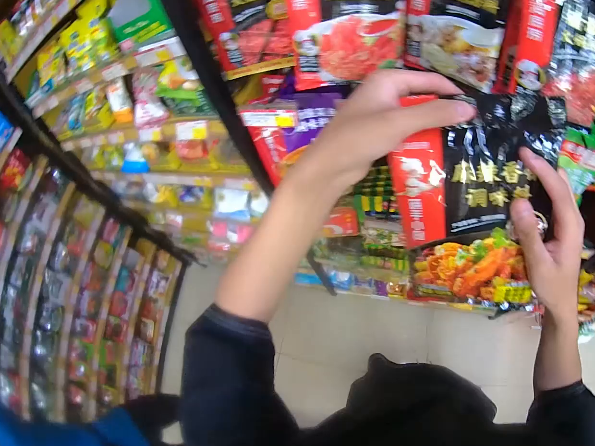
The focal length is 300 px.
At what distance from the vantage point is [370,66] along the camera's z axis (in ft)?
1.17

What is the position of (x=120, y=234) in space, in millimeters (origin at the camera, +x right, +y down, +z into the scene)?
(-970, 51, 1388)

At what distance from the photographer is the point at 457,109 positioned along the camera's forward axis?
18.4cm

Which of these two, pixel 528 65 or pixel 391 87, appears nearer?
pixel 391 87

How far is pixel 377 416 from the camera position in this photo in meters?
0.35

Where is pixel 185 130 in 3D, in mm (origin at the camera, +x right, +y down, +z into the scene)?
(-253, -199, 591)

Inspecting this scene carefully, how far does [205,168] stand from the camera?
748mm

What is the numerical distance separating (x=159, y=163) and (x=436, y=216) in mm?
798

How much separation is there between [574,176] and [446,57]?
1.220 feet

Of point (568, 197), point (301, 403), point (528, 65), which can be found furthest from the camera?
point (301, 403)

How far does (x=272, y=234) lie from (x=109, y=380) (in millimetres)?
1550

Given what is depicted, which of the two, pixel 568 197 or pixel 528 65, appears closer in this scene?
pixel 568 197

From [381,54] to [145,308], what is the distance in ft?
5.83

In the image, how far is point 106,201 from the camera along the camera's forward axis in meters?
1.32

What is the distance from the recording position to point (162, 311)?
166.6 cm

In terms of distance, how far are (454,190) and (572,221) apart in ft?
0.36

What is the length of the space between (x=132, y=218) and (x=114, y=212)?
0.11 meters

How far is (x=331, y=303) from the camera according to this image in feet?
5.02

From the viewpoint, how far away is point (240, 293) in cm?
30.6

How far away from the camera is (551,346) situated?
0.741ft

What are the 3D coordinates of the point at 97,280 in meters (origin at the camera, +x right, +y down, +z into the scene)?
(-1.007, 0.254, 1.188)

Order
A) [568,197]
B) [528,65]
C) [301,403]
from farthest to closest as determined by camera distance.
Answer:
[301,403] → [528,65] → [568,197]
